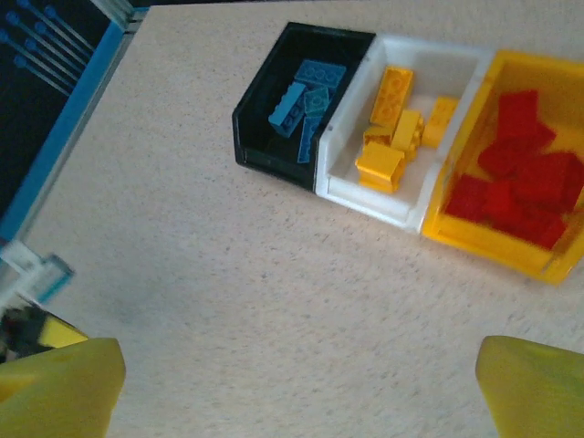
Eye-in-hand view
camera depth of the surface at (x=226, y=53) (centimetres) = 57.8
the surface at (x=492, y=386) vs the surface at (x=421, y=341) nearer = surface at (x=492, y=386)
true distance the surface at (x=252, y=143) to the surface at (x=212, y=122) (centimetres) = 12.1
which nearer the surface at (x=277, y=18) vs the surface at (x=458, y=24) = surface at (x=458, y=24)
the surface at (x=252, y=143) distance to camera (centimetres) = 45.4
